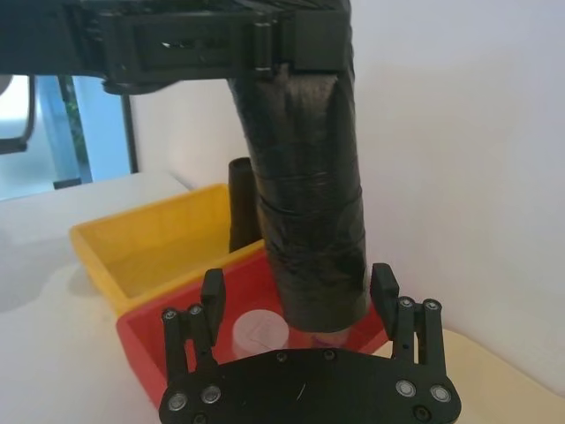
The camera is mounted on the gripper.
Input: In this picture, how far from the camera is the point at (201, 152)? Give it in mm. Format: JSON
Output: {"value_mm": 630}
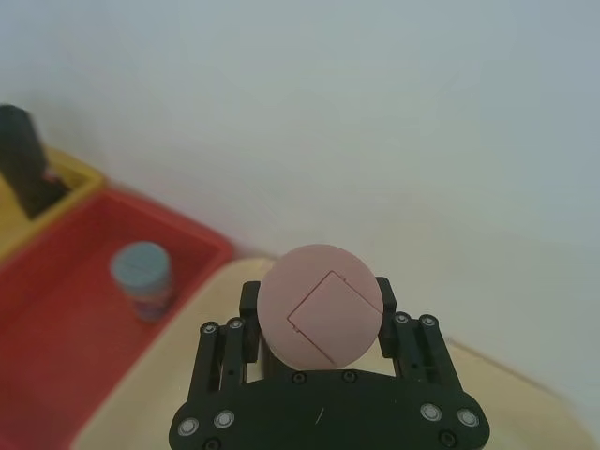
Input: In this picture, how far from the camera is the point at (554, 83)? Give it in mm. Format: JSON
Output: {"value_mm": 172}
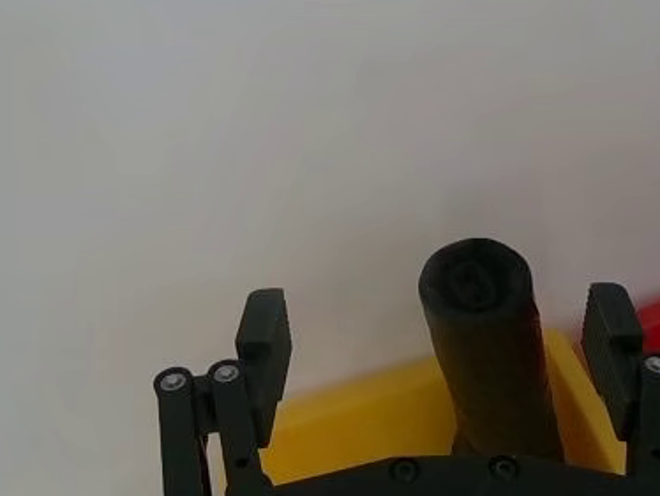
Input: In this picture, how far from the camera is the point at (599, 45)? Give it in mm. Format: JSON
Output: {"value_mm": 267}
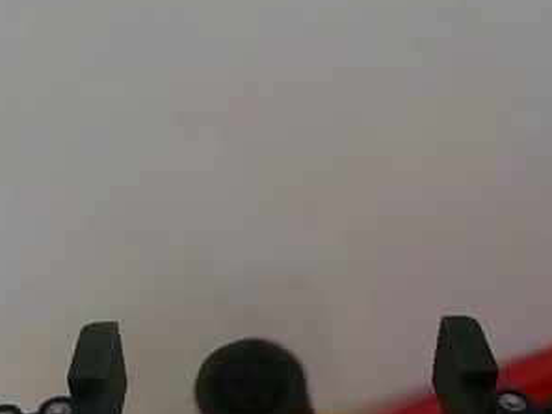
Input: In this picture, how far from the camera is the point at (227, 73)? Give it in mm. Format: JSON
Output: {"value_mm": 279}
